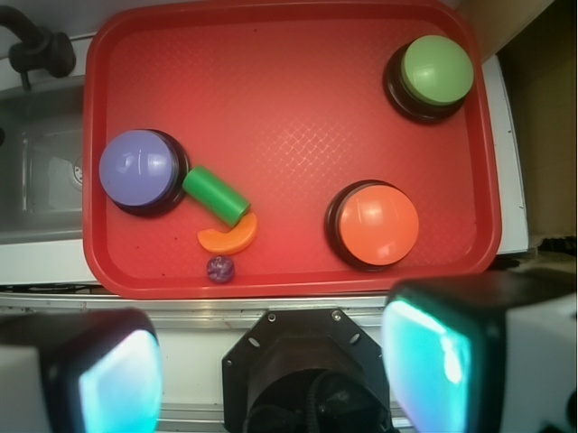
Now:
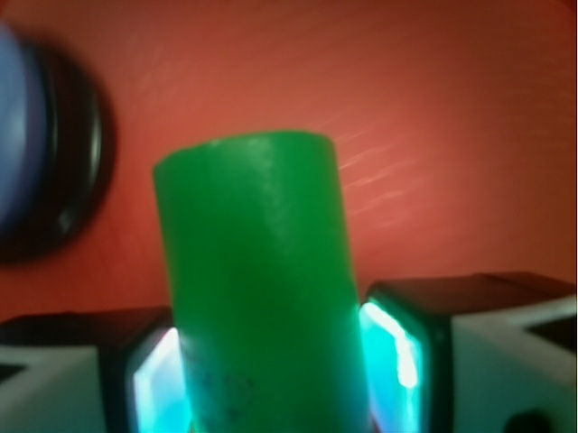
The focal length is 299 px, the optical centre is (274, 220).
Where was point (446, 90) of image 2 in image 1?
[300, 85]
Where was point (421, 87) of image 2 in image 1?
[291, 89]
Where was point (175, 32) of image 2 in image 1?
[198, 104]
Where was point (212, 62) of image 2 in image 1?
[216, 109]
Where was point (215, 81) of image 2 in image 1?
[219, 115]
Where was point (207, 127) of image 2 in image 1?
[223, 132]
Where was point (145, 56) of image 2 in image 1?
[191, 116]
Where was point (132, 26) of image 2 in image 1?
[180, 107]
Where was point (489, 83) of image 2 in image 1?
[315, 75]
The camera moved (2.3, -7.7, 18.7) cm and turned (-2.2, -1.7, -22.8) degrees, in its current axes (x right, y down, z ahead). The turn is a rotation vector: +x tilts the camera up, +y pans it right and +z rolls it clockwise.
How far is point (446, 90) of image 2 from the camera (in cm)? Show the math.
Match in image 1: (300, 85)
Lens distortion: too large to triangulate
Depth: about 11.1 cm
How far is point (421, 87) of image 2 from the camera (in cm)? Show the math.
Match in image 1: (291, 89)
Lens distortion: small
With the camera's turn undone = (291, 89) rotated by (2.2, 1.7, 22.8) degrees = (353, 94)
Shift in x = 353 - 421 = -68 px
Pixels from centre = 353 - 274 = 79 px
Depth = (focal length * move right - pixels from centre * move ahead) / shift = (299 * 2.3 - 79 * 18.7) / (-68) = (687.7 - 1477.3) / (-68) = -789.6 / (-68) = 11.6 cm
